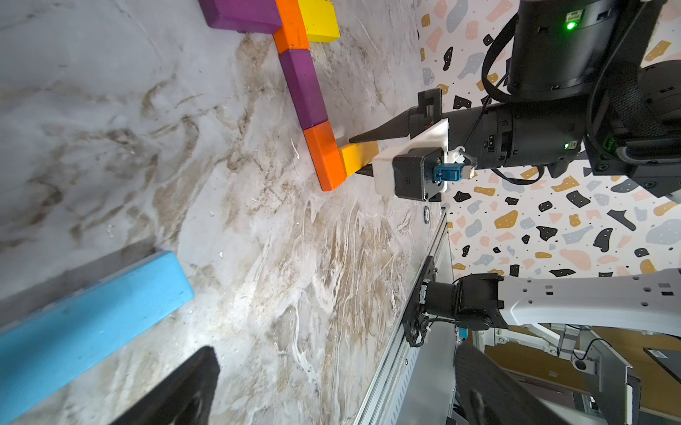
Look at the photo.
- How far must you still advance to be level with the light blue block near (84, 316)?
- 0.4in along the approach axis.
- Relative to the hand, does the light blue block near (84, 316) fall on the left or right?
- Going by the photo, left.
